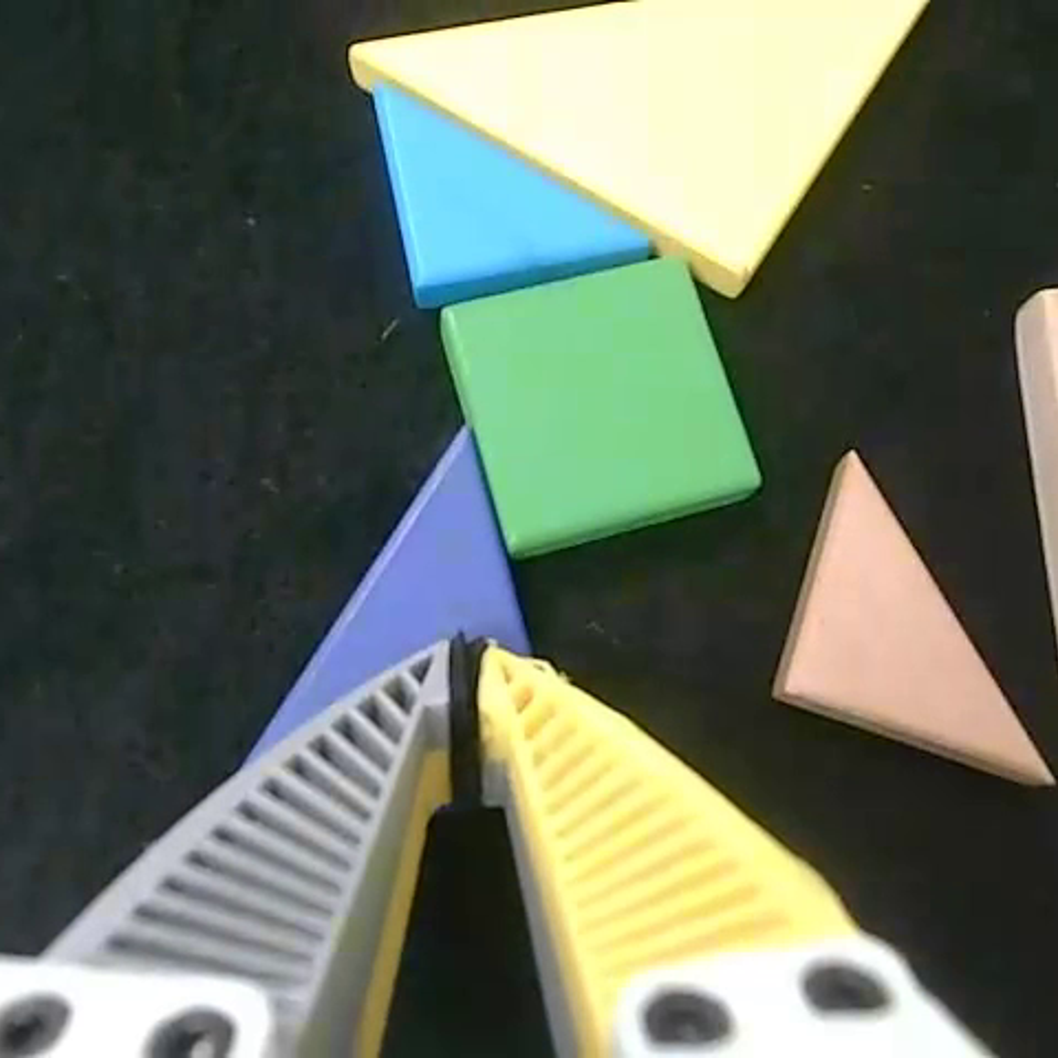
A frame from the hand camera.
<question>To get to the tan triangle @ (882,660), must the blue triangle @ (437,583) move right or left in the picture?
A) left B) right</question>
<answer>B</answer>
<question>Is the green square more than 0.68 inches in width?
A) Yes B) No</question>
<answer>A</answer>
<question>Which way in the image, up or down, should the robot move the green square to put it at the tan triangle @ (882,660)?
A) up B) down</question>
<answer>B</answer>
